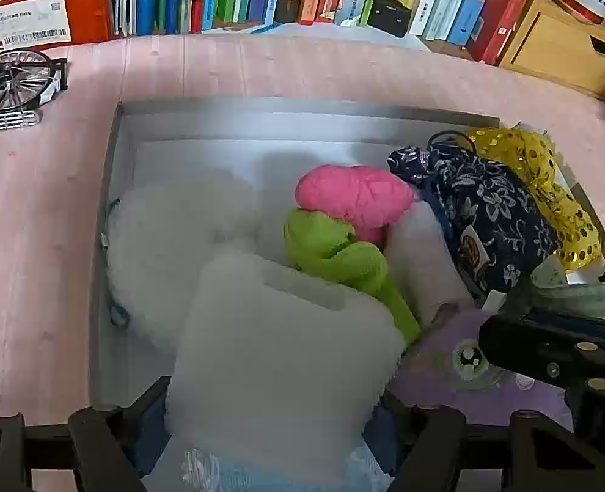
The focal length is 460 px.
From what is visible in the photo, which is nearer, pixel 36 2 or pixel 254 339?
pixel 254 339

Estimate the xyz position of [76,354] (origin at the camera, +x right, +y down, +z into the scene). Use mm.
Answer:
(-101, 47, 182)

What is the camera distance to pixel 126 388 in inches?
6.86

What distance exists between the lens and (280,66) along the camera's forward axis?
12.83 inches

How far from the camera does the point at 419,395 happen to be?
165 millimetres

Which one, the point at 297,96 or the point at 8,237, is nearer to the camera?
the point at 8,237

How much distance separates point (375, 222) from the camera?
0.177 meters

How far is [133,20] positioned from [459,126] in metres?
0.258

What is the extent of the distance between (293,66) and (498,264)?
0.729ft

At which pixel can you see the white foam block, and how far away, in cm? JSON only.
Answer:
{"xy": [278, 367], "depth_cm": 12.3}

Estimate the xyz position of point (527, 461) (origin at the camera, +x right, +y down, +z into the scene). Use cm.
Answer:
(4.3, 3.9, 7.0)

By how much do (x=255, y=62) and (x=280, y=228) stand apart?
0.157 meters

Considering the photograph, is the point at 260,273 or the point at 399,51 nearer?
the point at 260,273

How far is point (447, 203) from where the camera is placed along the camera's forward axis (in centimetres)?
21.0

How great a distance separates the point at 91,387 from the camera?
146 mm

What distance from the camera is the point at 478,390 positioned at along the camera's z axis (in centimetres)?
15.7

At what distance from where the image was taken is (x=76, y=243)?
211 millimetres
